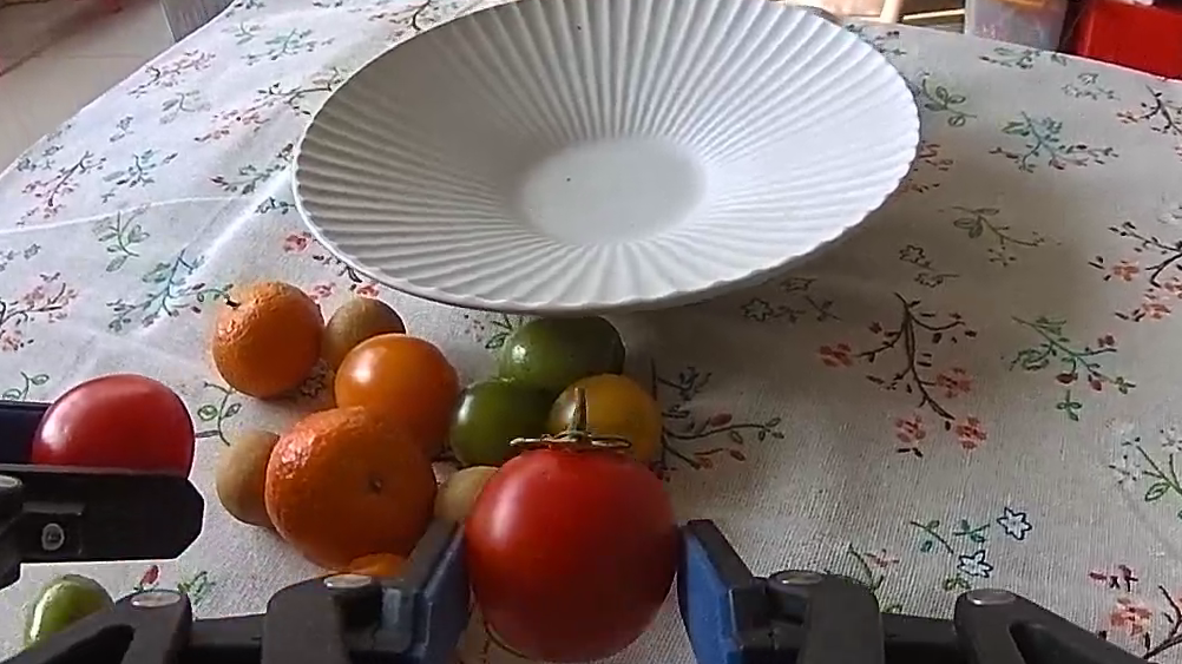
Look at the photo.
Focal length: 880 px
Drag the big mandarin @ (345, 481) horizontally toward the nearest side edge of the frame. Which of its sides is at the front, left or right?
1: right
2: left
2
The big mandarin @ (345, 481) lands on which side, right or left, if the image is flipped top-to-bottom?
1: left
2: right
1
